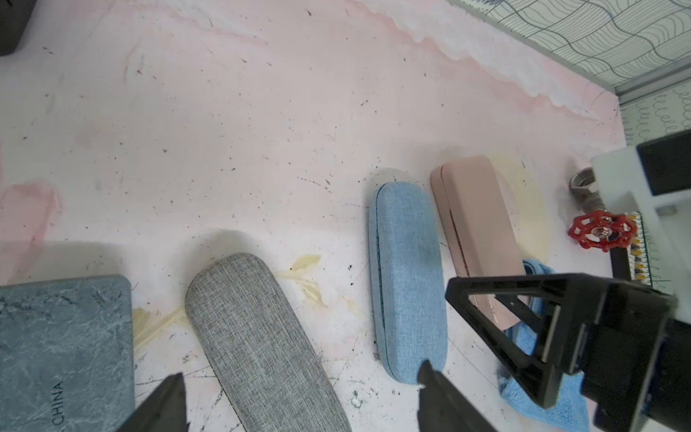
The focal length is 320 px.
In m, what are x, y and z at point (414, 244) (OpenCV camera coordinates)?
(0.056, 0.023, 0.280)

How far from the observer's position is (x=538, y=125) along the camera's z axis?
0.494m

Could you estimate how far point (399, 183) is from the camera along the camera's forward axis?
293 mm

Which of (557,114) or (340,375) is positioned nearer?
(340,375)

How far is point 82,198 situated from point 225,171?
0.317ft

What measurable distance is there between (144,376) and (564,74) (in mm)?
686

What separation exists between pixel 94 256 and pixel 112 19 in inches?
6.51

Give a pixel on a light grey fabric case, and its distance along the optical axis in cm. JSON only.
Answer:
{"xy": [268, 369], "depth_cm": 19.8}

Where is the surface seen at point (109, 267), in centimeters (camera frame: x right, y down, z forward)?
(-15.4, 3.1, 19.0)

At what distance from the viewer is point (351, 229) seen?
0.970 ft

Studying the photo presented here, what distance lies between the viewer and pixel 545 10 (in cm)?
50.2

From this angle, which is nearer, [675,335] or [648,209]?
[675,335]

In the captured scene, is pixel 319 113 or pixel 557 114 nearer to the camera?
pixel 319 113

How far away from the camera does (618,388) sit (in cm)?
16.7

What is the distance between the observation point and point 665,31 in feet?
1.844

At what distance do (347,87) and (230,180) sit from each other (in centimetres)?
15.4

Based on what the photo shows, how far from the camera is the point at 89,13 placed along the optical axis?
0.209 metres

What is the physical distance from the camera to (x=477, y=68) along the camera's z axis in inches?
17.48
